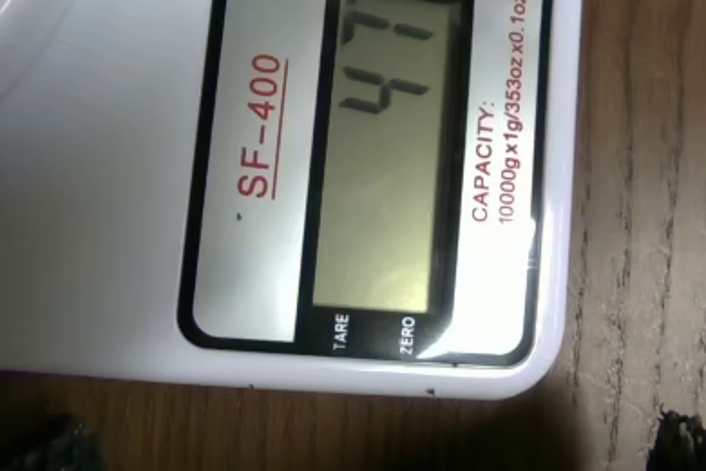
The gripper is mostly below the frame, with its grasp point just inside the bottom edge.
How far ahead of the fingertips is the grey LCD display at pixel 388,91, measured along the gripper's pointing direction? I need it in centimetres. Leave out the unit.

2.8

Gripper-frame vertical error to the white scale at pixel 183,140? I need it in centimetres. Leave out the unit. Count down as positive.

-4.8

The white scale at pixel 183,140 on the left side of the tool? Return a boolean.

true

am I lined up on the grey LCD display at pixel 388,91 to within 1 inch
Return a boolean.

false

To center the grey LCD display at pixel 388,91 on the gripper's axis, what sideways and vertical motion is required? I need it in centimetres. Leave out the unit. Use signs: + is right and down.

(0.2, -5.3)

